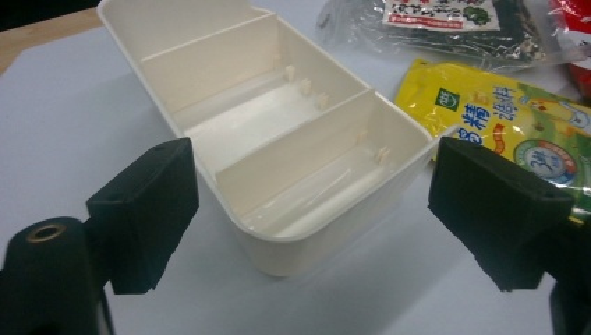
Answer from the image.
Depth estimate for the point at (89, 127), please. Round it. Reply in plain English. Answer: The camera depth at the point at (89, 127) is 27 cm.
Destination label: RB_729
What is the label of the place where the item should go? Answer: RB_729
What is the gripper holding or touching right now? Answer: The gripper is open and does not appear to be holding anything.
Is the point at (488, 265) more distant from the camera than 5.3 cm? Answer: yes
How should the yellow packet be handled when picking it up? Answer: Grip it gently to avoid tearing it.
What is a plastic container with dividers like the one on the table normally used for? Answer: It is normally used for storing and sorting small items in separate compartments.
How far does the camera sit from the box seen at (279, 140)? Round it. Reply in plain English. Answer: The image puts the box seen at (279, 140) at a depth of 19 cm.
